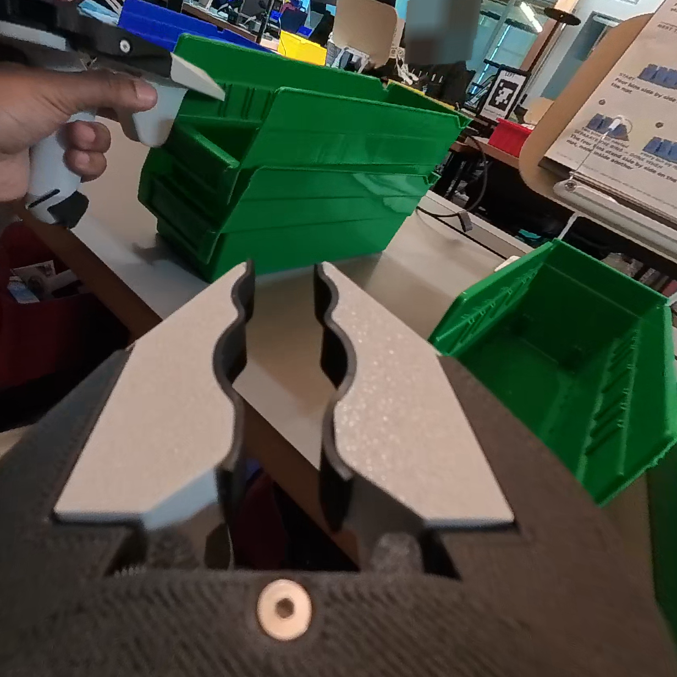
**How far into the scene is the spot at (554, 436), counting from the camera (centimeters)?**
around 34.6 centimeters

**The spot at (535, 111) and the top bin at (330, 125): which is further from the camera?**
the spot at (535, 111)

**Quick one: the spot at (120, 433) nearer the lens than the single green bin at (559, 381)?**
yes

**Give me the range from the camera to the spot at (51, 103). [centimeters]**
around 21.2 centimeters

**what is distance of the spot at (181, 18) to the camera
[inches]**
around 32.6 inches

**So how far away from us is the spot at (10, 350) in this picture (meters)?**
around 0.837 meters

